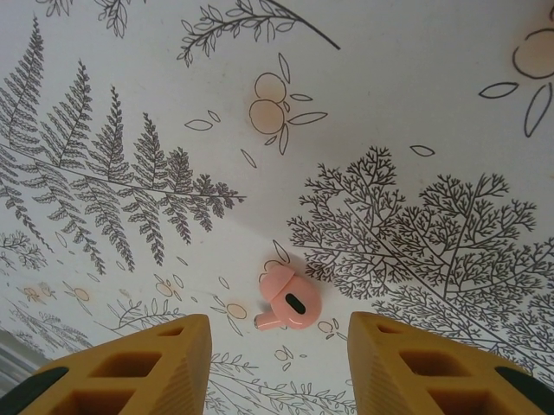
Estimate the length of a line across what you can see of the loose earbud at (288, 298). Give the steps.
Physical size ≈ 1.8 cm
Endpoints: (288, 267), (288, 325)
Apparent size = 325 - 267 = 58 px
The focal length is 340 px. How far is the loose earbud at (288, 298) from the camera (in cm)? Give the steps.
Depth = focal length × physical size / apparent size = 340 × 1.8 / 58 = 10.6 cm
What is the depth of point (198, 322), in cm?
8.4
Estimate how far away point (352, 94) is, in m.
0.083
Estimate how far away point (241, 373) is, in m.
0.155
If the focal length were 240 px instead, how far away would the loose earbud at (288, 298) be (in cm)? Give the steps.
Depth = focal length × physical size / apparent size = 240 × 1.8 / 58 = 7.4 cm
